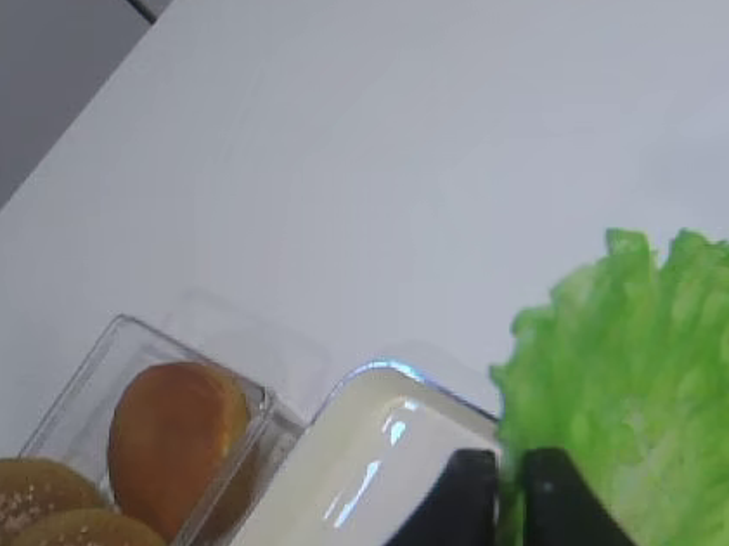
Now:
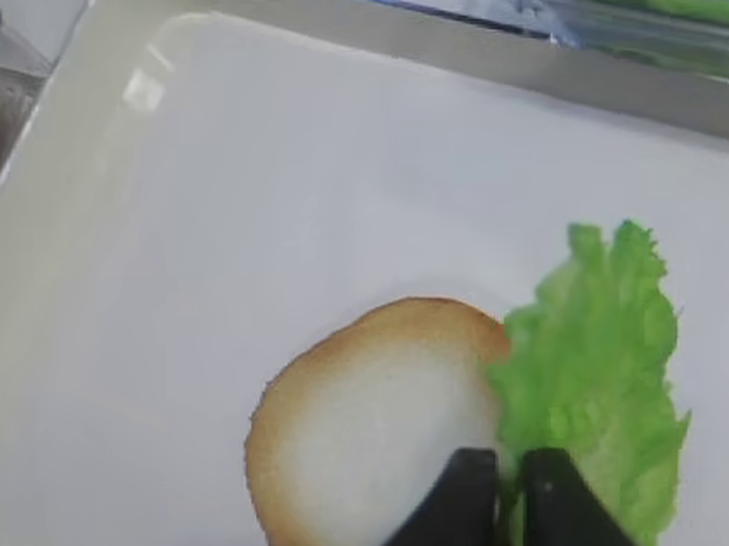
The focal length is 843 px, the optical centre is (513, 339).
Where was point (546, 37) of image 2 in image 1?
hidden
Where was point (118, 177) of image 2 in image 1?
[331, 520]
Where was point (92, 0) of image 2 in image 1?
[340, 394]
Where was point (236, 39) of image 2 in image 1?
[434, 431]
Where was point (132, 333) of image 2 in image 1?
out of view
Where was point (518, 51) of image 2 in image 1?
hidden
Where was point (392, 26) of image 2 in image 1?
hidden
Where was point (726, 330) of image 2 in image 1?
out of view
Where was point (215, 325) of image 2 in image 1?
out of view
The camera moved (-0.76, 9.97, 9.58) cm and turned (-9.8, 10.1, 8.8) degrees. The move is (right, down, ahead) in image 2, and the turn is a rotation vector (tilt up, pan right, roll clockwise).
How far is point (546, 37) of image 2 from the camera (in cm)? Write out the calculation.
Same point in image 1: hidden, so can't triangulate
Depth ≈ 26.0 cm
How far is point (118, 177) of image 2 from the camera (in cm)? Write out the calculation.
Same point in image 1: (331, 520)
Lens distortion: small
Without the rotation = (331, 520) rotated by (9.8, -10.1, -8.8) degrees = (195, 417)
Parallax in y = 417 − 177 = 240 px
Pixels from centre = 417 − 339 = 78 px
Depth = (focal length × move down − pixels from centre × move ahead) ÷ parallax = (843 × 9.97 − 78 × 9.58) ÷ 240 = (8404.71 − 747.24) ÷ 240 = 7657.47 ÷ 240 = 31.9 cm
